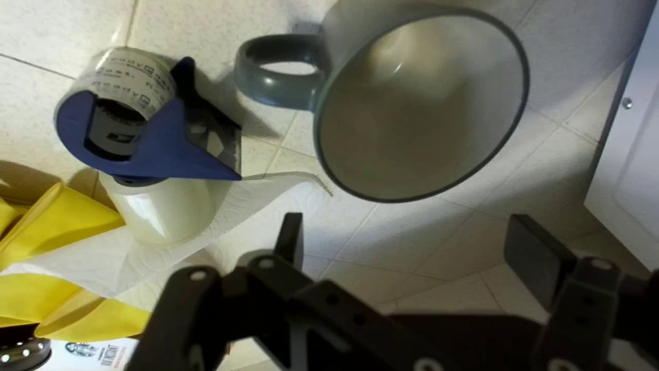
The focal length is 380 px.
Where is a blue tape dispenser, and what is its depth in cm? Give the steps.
Location: (165, 141)
Endpoints: (54, 115), (223, 113)
Span in the image = sqrt((223 - 54)^2 + (115 - 113)^2) = 169 px
Physical span: about 9.4 cm
Distance = focal length * physical span / span in the image = 380 * 9.4 / 169 = 21.1 cm
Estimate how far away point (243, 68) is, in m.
0.156
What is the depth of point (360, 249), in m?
0.387
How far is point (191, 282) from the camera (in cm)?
10.4
